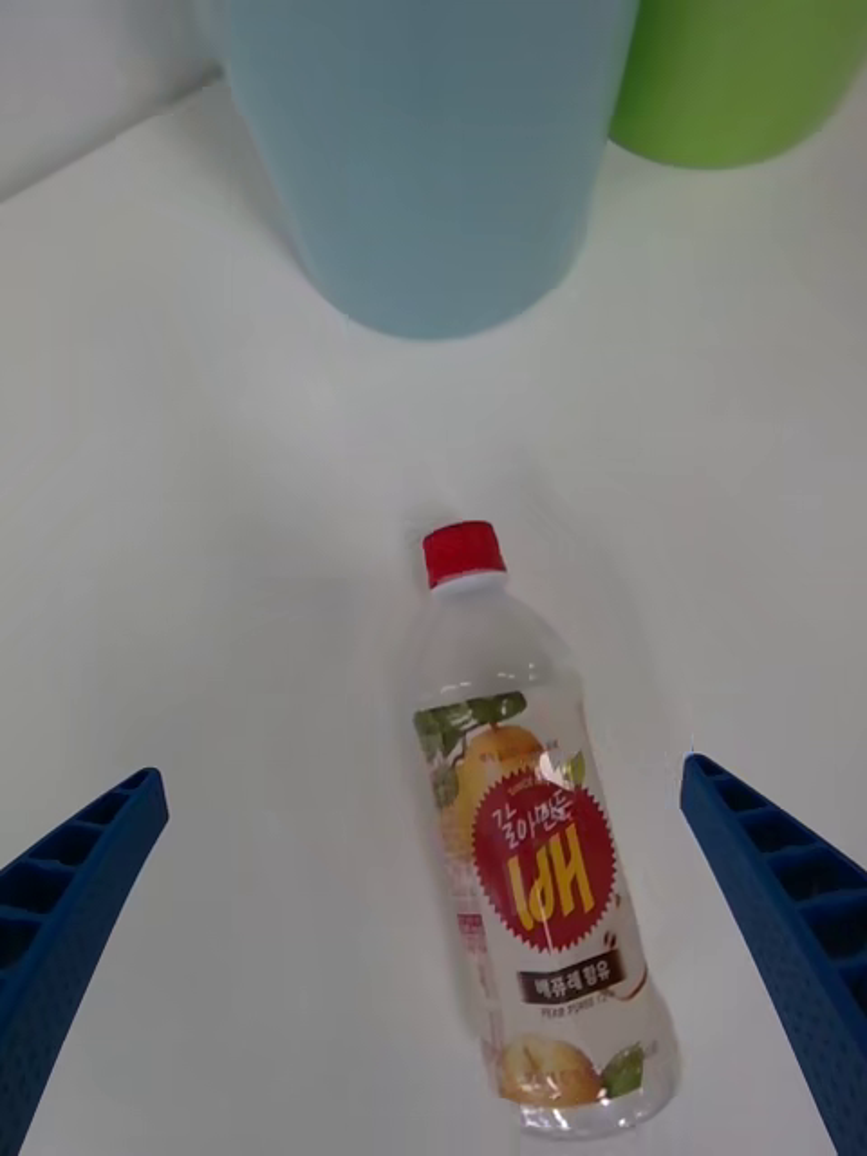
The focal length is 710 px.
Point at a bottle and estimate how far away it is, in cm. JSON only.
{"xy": [564, 1001], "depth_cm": 22.5}
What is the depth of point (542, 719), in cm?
24.5
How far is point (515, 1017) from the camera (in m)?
0.230
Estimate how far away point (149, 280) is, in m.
0.371
